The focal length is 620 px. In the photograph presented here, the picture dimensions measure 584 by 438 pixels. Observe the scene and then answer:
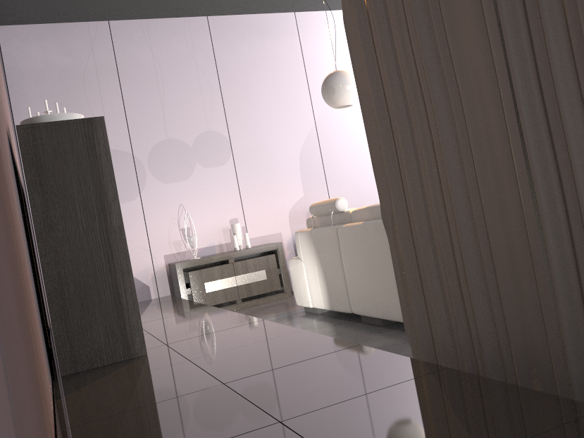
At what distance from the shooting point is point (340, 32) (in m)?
7.04

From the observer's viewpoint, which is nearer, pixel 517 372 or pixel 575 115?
pixel 575 115

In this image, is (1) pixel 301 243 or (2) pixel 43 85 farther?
(2) pixel 43 85

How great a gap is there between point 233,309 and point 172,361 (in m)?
3.45

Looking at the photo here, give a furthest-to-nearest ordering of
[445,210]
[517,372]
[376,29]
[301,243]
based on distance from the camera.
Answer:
[301,243] → [376,29] → [445,210] → [517,372]

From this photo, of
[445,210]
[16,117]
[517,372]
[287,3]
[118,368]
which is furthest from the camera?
[287,3]

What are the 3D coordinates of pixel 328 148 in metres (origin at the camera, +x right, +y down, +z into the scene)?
(0.41, -0.78, 6.89)

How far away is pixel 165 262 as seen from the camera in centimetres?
616

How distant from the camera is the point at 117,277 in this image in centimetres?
276

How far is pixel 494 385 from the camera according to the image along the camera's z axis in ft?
4.86

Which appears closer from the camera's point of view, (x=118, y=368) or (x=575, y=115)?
(x=575, y=115)

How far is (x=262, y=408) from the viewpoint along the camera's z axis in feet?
5.43

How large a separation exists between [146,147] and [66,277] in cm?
364

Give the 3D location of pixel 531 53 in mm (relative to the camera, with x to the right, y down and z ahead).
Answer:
(568, -392, 1460)

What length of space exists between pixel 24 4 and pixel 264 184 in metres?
2.78

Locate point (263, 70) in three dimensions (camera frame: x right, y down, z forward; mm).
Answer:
(-302, -1592, 6669)

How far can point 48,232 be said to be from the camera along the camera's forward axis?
8.74 ft

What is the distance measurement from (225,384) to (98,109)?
4.63 metres

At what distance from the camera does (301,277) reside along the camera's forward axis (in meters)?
4.89

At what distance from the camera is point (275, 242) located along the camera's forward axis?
21.6 ft

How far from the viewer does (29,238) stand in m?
3.55

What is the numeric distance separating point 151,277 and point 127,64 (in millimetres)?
2111

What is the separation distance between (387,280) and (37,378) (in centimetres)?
255
